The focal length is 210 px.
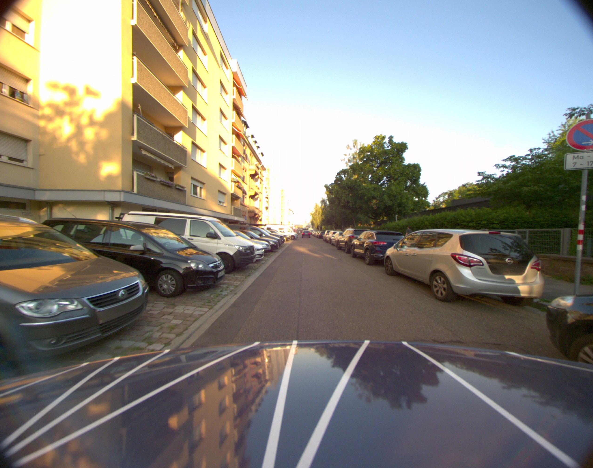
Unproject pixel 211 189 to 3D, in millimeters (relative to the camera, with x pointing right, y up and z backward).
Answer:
(-7805, 4051, -19411)

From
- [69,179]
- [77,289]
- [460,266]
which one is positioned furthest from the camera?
[69,179]

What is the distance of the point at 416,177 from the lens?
74.1 feet

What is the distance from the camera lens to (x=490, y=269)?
13.2 feet

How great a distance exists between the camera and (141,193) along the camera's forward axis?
10.7 meters

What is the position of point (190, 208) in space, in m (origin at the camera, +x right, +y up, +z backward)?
(-7.38, 1.80, -14.76)

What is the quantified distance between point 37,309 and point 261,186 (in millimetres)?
39071

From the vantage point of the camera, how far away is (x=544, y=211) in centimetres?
1030

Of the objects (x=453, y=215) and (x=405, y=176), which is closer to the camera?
(x=453, y=215)

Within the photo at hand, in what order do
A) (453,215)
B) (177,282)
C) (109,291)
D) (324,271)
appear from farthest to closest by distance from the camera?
(453,215) > (324,271) > (177,282) > (109,291)

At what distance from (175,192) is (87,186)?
13.9 feet

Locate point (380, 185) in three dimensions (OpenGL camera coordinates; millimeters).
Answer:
(10343, 5974, -26323)

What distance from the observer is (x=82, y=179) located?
9.83m

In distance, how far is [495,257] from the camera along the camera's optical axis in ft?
13.1

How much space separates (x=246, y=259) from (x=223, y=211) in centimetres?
1641

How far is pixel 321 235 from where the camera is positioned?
41263 millimetres

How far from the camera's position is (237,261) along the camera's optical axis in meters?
7.23

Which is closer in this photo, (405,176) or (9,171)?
(9,171)

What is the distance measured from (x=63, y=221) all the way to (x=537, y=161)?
75.3ft

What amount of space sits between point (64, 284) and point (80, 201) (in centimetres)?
931

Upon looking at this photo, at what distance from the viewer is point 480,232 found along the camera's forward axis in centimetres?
995

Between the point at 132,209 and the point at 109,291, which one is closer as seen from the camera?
the point at 109,291

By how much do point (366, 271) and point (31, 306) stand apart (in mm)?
8523
